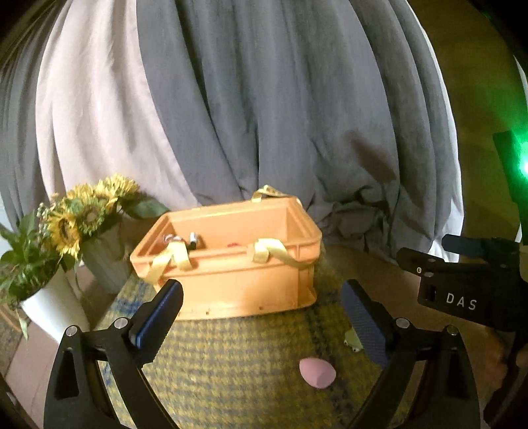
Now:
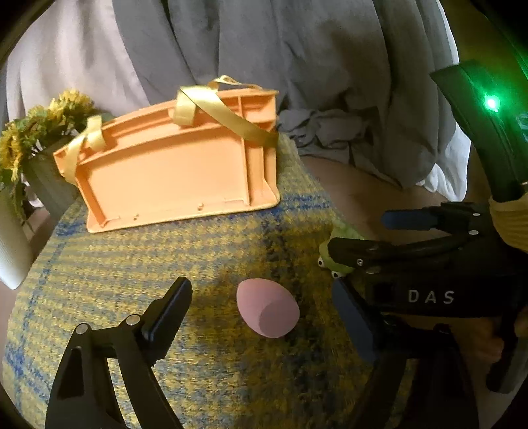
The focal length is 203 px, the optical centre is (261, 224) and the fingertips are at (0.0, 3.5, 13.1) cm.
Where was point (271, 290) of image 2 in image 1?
[321, 364]
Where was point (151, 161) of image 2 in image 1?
[227, 279]
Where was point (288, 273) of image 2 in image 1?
[326, 351]
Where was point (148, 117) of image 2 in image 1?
[230, 254]
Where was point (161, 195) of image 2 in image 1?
[231, 299]
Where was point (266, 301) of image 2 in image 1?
[319, 370]
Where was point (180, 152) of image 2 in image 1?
[251, 275]
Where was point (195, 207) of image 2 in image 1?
[257, 307]
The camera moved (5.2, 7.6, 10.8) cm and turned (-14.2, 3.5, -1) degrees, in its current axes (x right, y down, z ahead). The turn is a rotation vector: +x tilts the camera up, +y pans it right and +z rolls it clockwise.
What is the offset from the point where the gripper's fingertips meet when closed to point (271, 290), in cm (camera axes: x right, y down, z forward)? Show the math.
Same point in image 1: (321, 364)
Lens distortion: too large to triangulate
Estimated depth ~ 13.1 cm
Right of the camera ~ 0.7 cm
Down from the camera ~ 4.4 cm
From the fingertips = (right, down, depth) - fingertips = (0.7, 4.4, 13.1) - (0.0, 3.5, 13.1) = (0.7, 0.9, 0.0) cm
Between the fingers? yes
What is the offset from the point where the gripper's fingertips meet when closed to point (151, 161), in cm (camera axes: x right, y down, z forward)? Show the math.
Same point in image 1: (227, 279)
Lens distortion: too large to triangulate
Estimated depth ~ 19.3 cm
Right of the camera ~ -12.1 cm
Down from the camera ~ -7.0 cm
From the fingertips = (right, down, depth) - fingertips = (-12.1, -7.0, 19.3) - (0.0, 3.5, 13.1) = (-12.1, -10.5, 6.2) cm
Between the fingers? no
